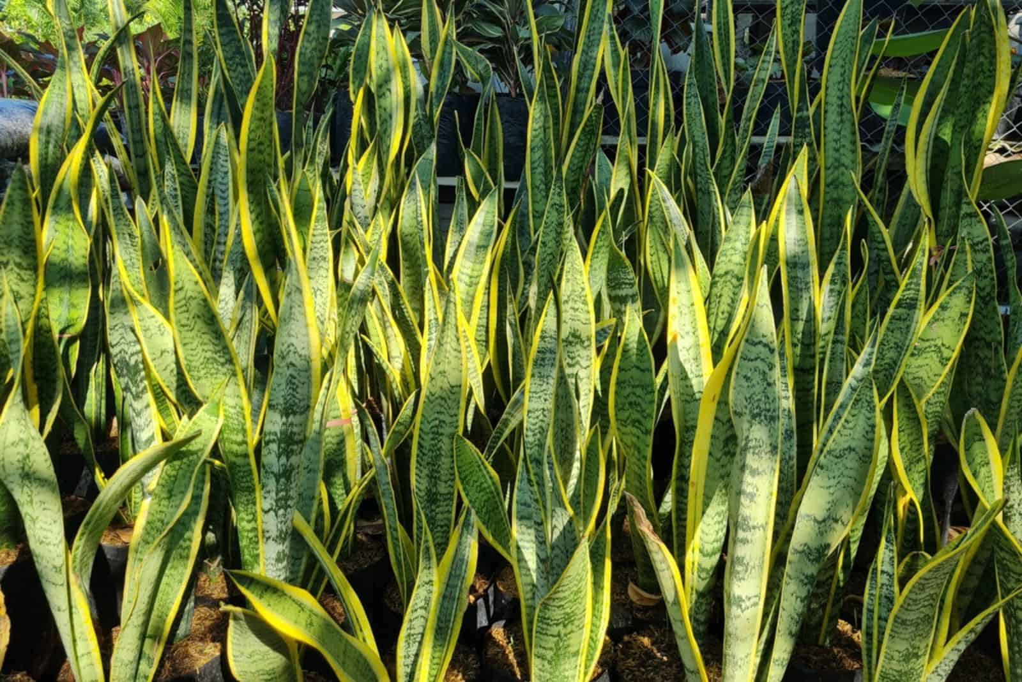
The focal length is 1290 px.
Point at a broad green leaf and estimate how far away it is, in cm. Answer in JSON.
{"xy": [290, 424], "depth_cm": 153.6}
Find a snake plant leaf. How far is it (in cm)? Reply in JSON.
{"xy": [207, 378], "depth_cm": 165.7}
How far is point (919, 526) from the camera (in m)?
1.637
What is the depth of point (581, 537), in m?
1.508
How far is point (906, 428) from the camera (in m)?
1.604
